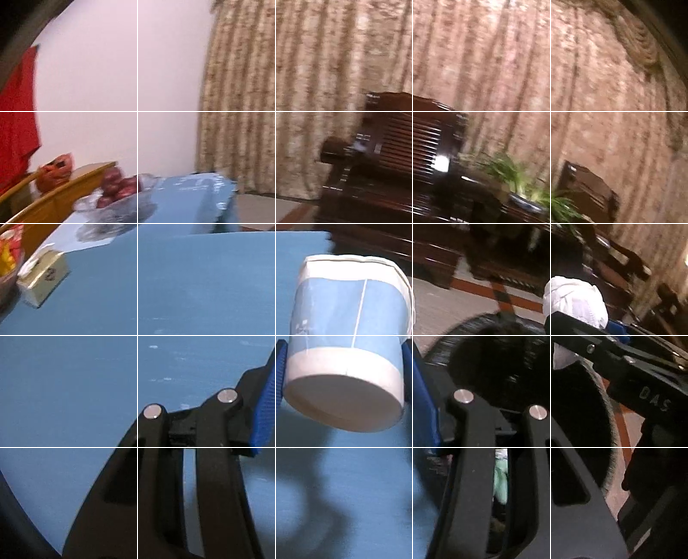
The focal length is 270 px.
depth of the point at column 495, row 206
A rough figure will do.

136cm

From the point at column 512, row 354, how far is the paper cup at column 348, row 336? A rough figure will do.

37cm

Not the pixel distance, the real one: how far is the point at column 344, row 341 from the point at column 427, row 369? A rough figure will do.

3cm

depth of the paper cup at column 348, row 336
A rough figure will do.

9cm

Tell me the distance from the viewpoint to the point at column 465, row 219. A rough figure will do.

121cm

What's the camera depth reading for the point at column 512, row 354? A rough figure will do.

34cm

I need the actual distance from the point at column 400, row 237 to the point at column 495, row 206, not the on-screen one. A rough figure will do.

66cm

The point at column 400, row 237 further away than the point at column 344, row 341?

Yes

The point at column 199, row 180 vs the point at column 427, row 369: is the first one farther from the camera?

Yes

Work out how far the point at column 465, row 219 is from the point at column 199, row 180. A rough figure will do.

120cm

